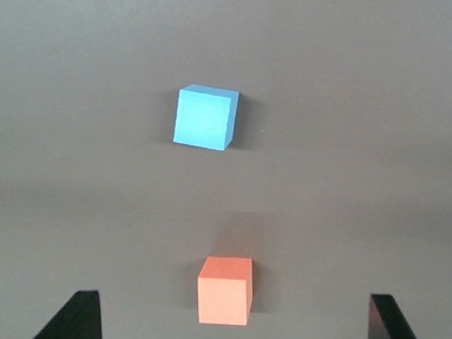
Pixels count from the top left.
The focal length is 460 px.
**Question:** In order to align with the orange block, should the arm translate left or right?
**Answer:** Left.

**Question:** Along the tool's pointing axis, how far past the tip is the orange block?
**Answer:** 38.2cm.

